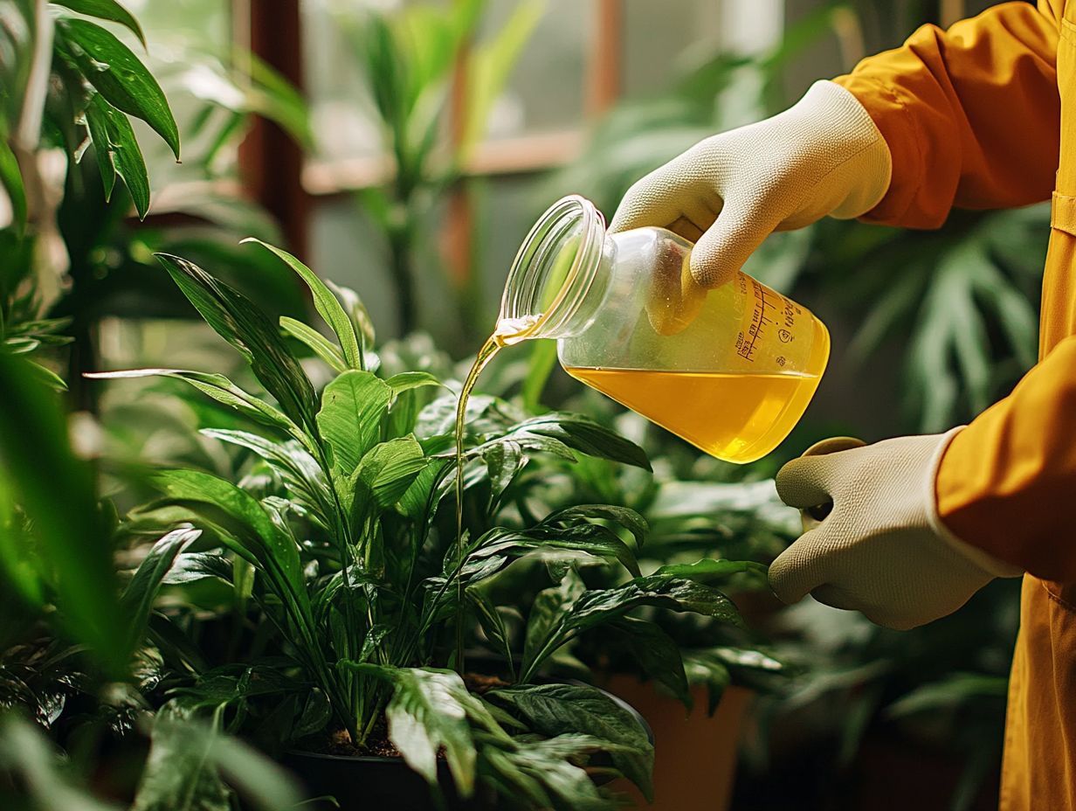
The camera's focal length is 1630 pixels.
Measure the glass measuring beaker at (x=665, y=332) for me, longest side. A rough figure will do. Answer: That's around 20 cm.
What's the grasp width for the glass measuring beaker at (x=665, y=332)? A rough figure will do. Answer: Close to 11 cm.
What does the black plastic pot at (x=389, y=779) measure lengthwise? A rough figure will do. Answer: My estimate is 19 cm.
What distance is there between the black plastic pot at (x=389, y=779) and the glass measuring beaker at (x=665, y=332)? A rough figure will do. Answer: approx 32 cm
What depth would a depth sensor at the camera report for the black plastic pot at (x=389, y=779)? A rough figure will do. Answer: 89 cm, roughly.
